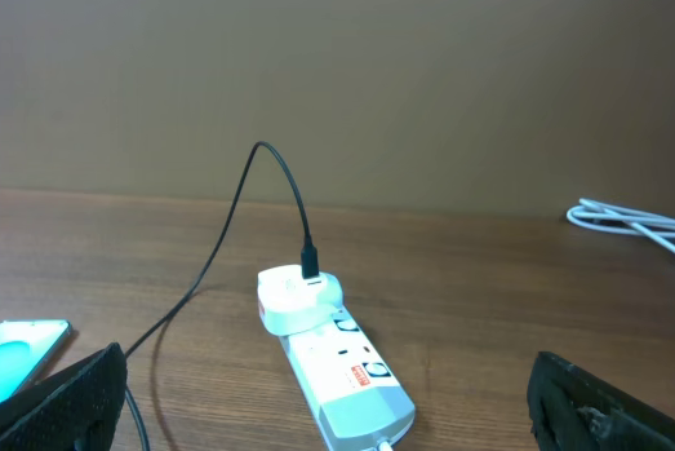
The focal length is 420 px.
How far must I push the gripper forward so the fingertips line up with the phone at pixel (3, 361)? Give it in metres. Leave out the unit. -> 0.179
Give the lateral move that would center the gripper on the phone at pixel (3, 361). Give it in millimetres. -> left: 260
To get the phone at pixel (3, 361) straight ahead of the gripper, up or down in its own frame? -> down
